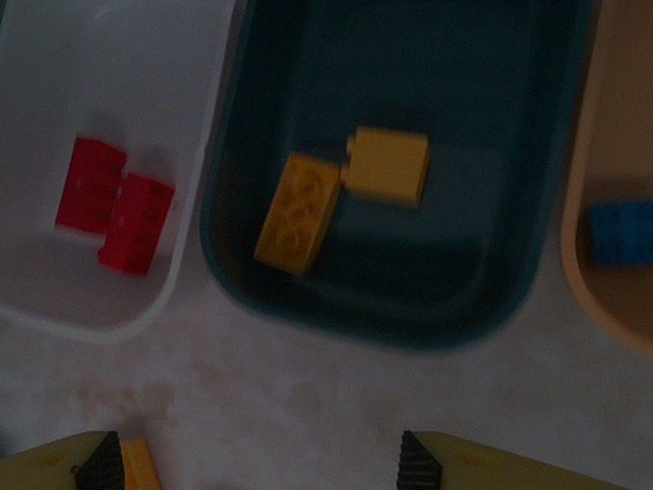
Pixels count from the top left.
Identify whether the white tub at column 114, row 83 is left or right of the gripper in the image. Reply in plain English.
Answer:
Left!
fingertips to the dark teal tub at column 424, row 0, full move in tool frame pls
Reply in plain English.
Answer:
Estimate: 4.0 in right, 2.7 in up and 11.4 in forward.
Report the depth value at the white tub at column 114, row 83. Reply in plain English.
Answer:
Approximately 15.3 in.
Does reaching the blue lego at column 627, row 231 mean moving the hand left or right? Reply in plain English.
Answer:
I'd say right.
